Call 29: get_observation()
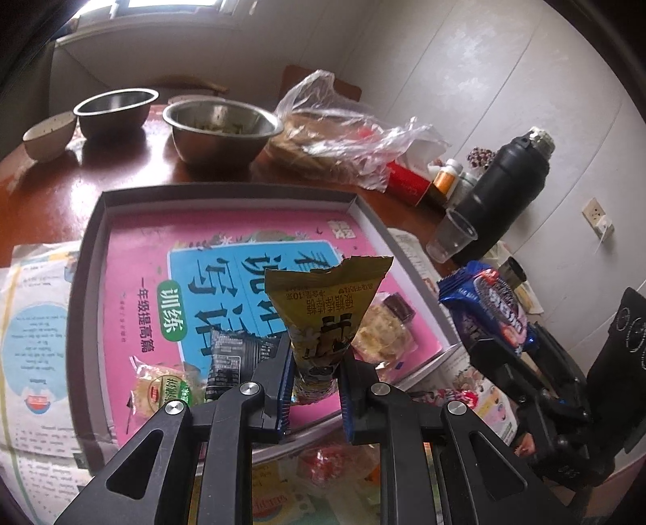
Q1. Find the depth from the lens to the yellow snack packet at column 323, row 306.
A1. 7.1 centimetres

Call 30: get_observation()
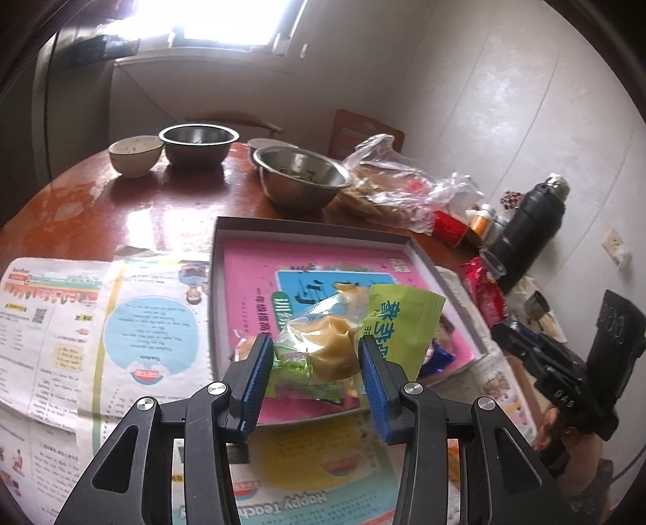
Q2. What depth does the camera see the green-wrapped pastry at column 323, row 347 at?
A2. 10.7 centimetres

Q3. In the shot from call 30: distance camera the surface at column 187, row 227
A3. 29.5 centimetres

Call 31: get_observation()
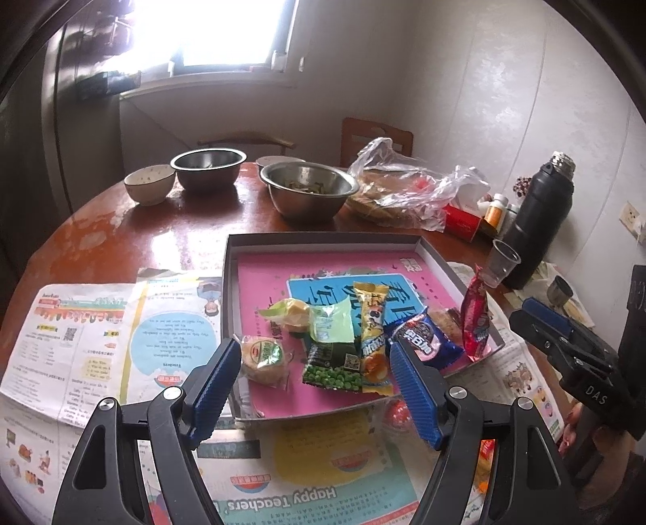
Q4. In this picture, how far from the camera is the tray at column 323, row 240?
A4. 34.3 centimetres

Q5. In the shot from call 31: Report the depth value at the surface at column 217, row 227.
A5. 37.6 centimetres

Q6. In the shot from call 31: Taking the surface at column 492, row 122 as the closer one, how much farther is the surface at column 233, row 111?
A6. 32.1 centimetres

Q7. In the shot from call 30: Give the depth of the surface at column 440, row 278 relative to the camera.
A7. 33.7 centimetres

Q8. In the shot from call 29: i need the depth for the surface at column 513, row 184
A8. 28.3 centimetres

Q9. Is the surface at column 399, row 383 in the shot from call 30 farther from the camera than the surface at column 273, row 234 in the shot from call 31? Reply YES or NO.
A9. NO

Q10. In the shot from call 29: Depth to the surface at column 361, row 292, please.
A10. 7.1 centimetres

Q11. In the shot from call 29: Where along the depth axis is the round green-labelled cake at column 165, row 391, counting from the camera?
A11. 10.4 centimetres

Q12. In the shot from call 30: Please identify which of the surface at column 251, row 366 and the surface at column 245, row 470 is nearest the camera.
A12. the surface at column 251, row 366

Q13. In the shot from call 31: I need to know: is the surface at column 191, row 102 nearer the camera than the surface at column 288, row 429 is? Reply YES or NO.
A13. NO

